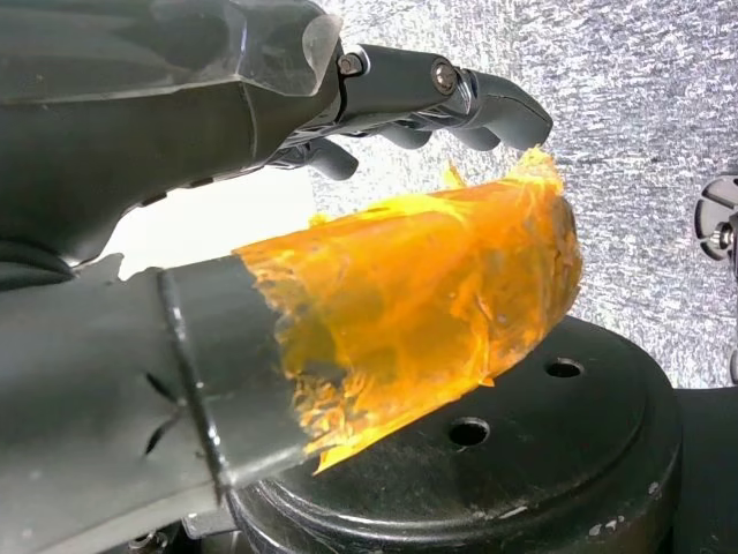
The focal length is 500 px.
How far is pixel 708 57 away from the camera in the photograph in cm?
44.8

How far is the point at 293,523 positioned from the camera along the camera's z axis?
99mm

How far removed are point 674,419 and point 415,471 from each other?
5.9 centimetres

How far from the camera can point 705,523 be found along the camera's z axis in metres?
0.116

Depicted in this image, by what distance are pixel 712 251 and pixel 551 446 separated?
0.509 m

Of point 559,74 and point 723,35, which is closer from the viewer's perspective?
point 723,35

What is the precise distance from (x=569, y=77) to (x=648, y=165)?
146 millimetres

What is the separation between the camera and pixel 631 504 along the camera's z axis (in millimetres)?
87

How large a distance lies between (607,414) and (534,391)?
0.016 metres

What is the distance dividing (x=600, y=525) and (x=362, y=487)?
0.044 metres

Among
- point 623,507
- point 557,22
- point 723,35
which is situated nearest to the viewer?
point 623,507

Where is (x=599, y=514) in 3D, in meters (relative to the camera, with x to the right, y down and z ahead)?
(0.042, 0.043, 0.086)

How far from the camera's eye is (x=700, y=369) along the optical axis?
0.538 m

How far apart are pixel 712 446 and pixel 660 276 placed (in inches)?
18.66

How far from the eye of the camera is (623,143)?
0.544 metres

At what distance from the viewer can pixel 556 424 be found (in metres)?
0.102

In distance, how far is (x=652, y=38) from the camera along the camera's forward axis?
0.486m

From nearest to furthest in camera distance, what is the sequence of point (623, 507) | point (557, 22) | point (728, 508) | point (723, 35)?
point (623, 507) < point (728, 508) < point (723, 35) < point (557, 22)

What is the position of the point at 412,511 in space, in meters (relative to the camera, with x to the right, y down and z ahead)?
(0.008, 0.043, 0.090)

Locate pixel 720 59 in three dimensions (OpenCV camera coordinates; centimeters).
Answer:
(33.4, -20.7, 44.0)

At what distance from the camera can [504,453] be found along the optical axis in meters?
0.097

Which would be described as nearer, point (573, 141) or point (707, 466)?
point (707, 466)

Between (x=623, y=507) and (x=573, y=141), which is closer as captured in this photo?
(x=623, y=507)
